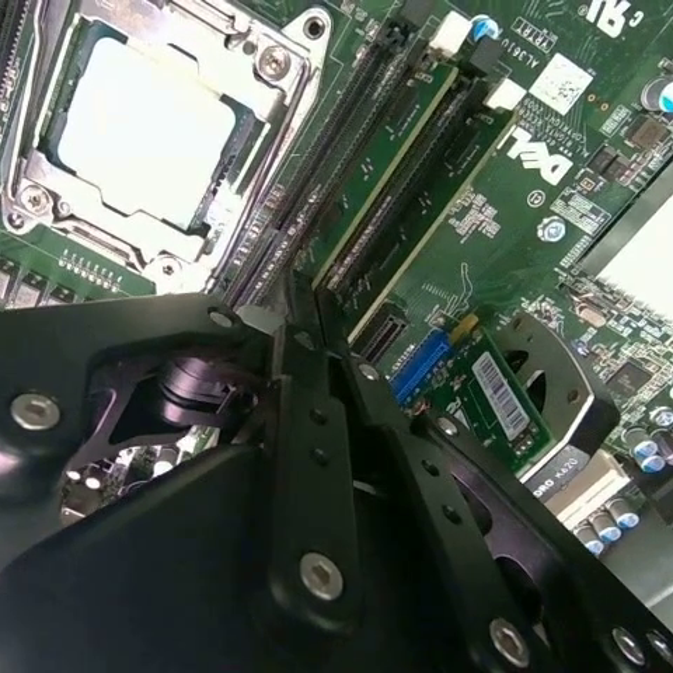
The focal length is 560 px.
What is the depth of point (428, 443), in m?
0.107
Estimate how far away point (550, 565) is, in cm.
9.6
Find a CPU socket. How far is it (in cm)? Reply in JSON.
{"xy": [177, 101], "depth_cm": 15.5}
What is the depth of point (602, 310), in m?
0.183
